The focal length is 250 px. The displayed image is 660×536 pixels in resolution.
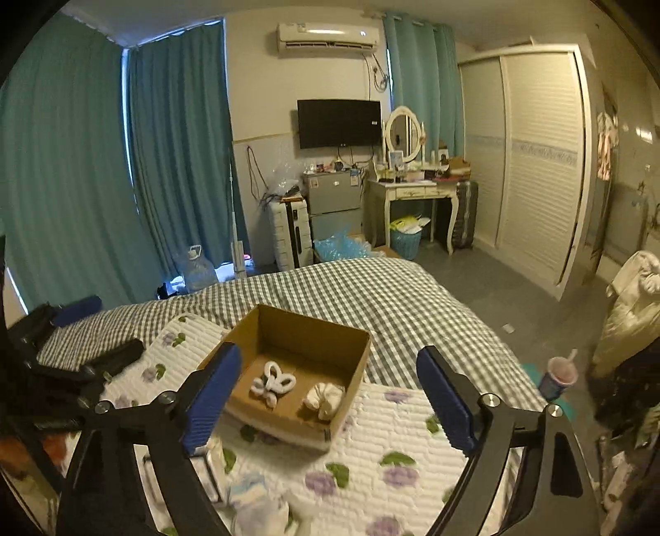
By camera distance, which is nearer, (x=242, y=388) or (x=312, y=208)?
(x=242, y=388)

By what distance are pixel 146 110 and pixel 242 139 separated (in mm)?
987

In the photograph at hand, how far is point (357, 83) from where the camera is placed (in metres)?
1.77

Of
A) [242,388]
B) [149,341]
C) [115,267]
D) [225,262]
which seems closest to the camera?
[242,388]

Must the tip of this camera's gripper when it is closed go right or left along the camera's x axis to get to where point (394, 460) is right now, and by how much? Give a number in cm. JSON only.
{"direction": "right", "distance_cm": 9.4}

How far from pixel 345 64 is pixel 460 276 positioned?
2097 mm

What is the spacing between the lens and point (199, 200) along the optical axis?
1935mm

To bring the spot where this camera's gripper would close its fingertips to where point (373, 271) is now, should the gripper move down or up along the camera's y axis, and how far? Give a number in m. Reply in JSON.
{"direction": "up", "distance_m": 0.052}

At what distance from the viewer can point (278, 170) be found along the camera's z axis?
6.192 feet

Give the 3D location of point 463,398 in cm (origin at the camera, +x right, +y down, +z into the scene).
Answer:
(5.1, 4.6, 7.8)

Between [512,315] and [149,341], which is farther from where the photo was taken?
[512,315]

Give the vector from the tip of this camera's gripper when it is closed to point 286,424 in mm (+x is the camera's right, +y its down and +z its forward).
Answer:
(-56, 152, 154)

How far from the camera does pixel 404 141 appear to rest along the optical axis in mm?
2048

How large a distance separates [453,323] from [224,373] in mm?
514

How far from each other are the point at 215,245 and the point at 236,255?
0.878 feet

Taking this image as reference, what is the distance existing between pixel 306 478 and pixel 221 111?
236.3 cm

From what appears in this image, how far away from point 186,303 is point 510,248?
2482 millimetres

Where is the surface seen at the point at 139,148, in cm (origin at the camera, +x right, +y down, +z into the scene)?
(-162.1, -109.5, 151.5)

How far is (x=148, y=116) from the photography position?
1441 millimetres

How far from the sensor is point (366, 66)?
169.9 centimetres

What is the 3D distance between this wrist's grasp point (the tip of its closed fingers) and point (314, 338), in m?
0.33

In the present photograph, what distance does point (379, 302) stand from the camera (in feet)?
1.92

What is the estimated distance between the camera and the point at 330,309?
595 mm

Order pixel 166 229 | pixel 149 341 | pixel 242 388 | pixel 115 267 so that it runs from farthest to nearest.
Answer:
pixel 166 229 → pixel 115 267 → pixel 149 341 → pixel 242 388

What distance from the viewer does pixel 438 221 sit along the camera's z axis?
7.689 ft

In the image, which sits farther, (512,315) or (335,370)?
(512,315)

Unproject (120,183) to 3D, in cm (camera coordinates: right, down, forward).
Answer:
(-162.4, -72.7, 138.0)
